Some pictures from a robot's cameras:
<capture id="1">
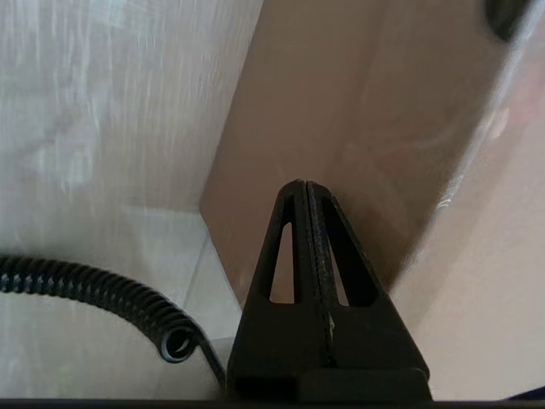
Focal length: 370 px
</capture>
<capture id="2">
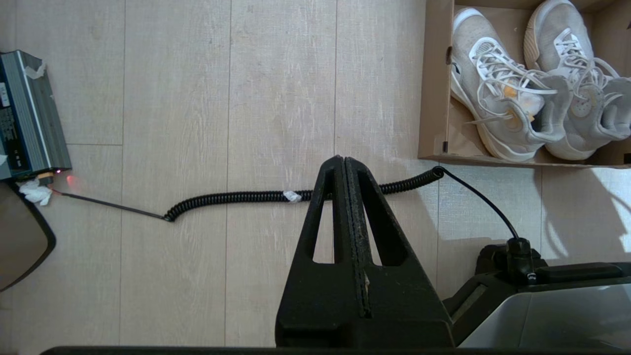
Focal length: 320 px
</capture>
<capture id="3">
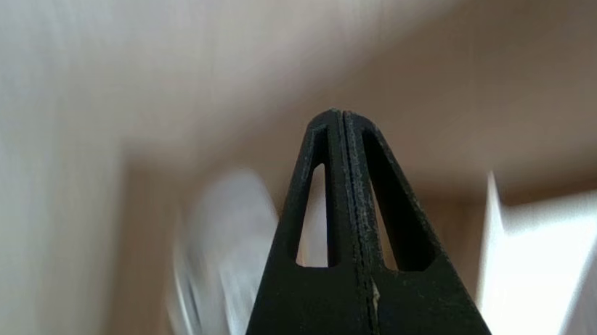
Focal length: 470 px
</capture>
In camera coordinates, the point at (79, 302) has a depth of 404 mm.
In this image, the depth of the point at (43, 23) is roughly 388 mm.
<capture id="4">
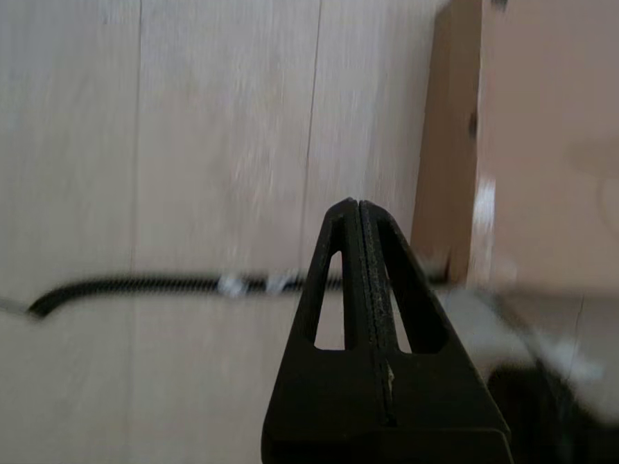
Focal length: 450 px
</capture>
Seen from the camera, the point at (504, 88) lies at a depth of 443 mm.
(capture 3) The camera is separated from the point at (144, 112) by 439 mm.
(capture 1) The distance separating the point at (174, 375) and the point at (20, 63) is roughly 312 mm.
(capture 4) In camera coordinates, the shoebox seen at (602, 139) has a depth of 455 mm.
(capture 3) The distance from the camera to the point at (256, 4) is 525 mm.
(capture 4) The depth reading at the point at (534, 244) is 442 mm.
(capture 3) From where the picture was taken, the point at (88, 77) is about 410 mm away.
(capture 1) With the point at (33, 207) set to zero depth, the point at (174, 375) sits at 132 mm.
